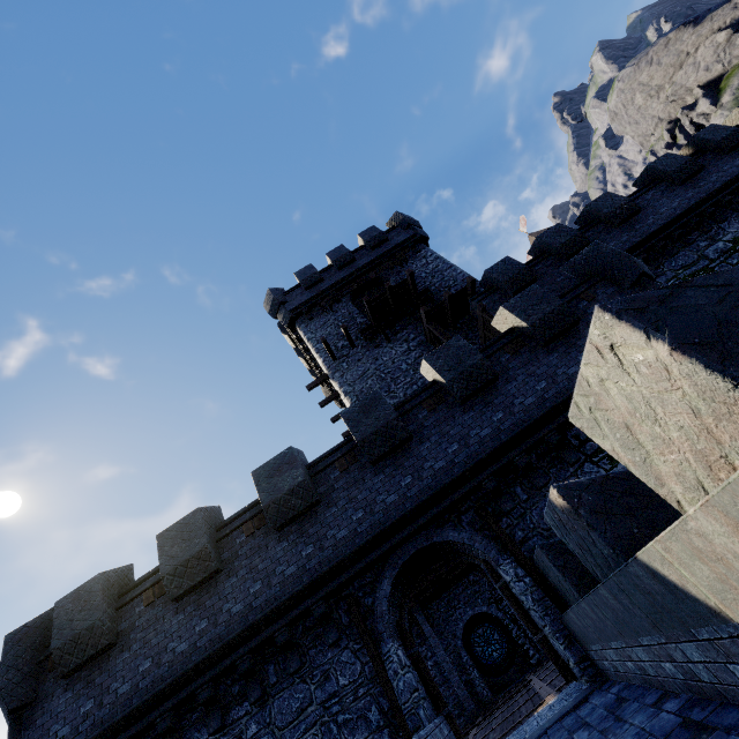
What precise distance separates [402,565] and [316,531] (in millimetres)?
2282

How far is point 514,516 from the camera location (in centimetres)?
880

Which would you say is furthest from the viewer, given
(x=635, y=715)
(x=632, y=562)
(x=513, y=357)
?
(x=513, y=357)

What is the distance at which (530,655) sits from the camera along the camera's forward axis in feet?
67.4

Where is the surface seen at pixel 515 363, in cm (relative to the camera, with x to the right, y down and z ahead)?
(425, -18, 1074)

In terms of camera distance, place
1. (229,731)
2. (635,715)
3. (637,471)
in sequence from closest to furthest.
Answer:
1. (637,471)
2. (635,715)
3. (229,731)

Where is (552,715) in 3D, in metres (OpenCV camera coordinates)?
(3.37, 6.37, 6.80)

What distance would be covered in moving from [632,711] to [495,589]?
71.0 ft

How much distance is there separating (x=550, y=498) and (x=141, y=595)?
10.7 meters

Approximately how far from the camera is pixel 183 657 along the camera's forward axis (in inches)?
338

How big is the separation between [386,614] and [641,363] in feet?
27.5

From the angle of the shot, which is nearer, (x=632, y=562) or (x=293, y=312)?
(x=632, y=562)

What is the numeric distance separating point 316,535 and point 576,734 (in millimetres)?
6095

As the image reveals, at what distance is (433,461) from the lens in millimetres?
9680

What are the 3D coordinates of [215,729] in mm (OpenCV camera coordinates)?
(-3272, 7635, 7844)

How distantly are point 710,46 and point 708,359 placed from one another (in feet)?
360

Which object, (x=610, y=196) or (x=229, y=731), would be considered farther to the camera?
(x=610, y=196)

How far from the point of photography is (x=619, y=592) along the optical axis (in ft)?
11.8

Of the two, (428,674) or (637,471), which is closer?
(637,471)

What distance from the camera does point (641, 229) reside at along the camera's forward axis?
16.2 meters

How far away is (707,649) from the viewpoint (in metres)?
2.73

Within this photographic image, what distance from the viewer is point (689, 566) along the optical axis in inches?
90.3

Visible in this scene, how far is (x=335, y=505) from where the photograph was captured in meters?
9.73
